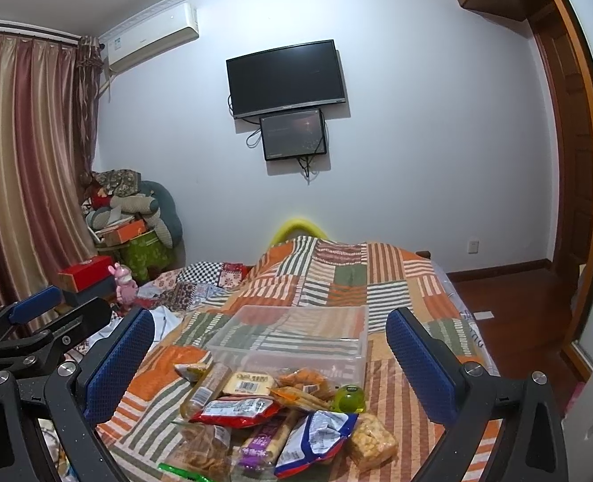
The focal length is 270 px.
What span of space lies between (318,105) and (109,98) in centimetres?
182.8

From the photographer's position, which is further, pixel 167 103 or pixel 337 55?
pixel 167 103

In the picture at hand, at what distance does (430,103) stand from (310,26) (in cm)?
94.7

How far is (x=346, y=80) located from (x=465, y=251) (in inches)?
56.48

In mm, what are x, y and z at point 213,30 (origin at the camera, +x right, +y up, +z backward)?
(-567, 1547, -1508)

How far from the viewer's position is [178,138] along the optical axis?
1.796 meters

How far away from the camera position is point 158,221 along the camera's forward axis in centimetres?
178.9

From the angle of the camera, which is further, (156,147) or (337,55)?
(156,147)

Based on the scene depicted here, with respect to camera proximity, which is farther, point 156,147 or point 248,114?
point 156,147

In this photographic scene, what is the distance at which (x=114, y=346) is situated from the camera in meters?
0.078

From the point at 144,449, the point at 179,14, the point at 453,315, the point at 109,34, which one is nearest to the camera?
the point at 144,449

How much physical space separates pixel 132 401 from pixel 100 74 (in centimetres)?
265.9

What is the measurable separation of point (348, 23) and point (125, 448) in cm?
217.2

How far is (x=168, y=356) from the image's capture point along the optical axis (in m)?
0.517

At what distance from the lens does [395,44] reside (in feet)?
4.582

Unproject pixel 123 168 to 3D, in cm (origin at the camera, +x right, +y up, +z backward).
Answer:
(-144.5, 61.6, -192.7)

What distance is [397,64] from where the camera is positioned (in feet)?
4.726

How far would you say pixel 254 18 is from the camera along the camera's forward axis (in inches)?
57.18

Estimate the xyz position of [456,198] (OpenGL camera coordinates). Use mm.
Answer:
(1101, 278, -1642)

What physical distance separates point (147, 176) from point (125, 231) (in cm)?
58.7

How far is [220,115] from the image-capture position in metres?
1.710

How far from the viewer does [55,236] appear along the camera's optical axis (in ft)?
4.436

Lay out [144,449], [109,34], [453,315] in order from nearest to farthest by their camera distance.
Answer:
[144,449], [453,315], [109,34]
